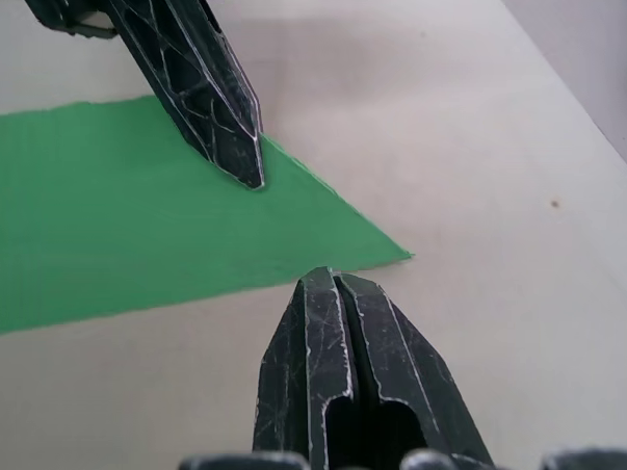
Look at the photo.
further back: the spot at pixel <296, 194> or the spot at pixel <166, 58>:
spot at pixel <296, 194>
range to the spot at pixel <289, 211> (metres):
0.151
the spot at pixel <362, 316> observed depth (metres):
0.071
camera-to-spot at pixel <147, 43> distance (metres):
0.120
depth to the spot at pixel <317, 348> (metres):
0.064
estimated depth of the spot at pixel <259, 261> (metres):
0.139
